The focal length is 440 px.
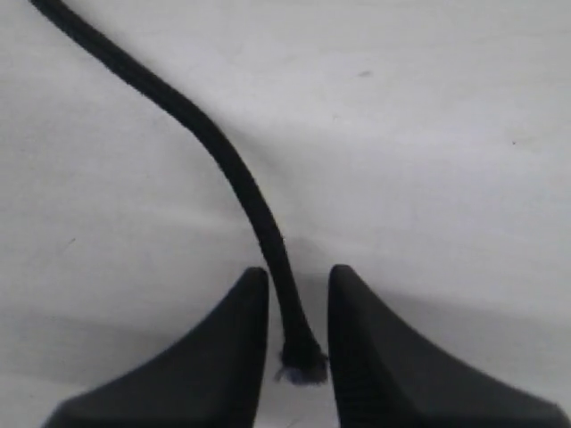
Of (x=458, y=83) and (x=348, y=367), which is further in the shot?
(x=458, y=83)

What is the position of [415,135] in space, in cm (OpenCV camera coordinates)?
(4.7, -2.2, 15.9)

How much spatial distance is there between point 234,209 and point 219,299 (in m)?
0.034

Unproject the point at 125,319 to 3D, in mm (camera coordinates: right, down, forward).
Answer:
(-57, 44, 159)

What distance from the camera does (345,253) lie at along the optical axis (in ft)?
0.530

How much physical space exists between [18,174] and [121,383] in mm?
119

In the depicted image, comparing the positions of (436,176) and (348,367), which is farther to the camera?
(436,176)

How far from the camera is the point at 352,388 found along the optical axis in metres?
0.090

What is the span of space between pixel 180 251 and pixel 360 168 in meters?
0.072

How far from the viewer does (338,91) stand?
157 mm

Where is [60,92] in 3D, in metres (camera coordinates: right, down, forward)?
(-0.076, -0.036, 0.151)

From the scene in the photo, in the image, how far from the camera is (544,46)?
159 millimetres

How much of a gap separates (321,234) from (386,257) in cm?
2.6

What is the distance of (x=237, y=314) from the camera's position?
8.8cm

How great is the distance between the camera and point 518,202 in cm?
16.4

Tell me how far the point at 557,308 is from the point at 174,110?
159 mm

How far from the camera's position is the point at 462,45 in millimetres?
158

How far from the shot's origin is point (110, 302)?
6.24 inches

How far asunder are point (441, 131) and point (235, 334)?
0.375ft

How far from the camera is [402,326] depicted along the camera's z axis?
0.084m

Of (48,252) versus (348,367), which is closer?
(348,367)
